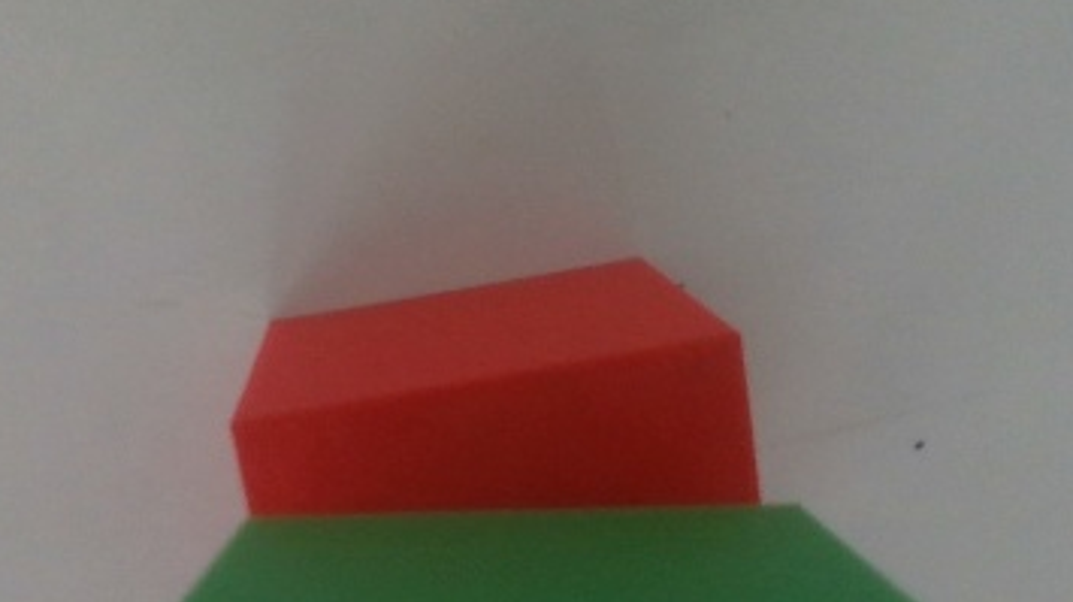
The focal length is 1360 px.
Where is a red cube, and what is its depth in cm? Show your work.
Location: (542, 391)
Opposite edges: (245, 392), (743, 381)
Apparent size = √((743 − 245)² + (392 − 381)²) = 498 px
True size ≈ 4.9 cm
Distance = focal length × true size ÷ apparent size = 1360 × 4.9 ÷ 498 = 13.4 cm
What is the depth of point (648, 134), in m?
0.167
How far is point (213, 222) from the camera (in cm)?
16.5
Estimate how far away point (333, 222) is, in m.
0.166
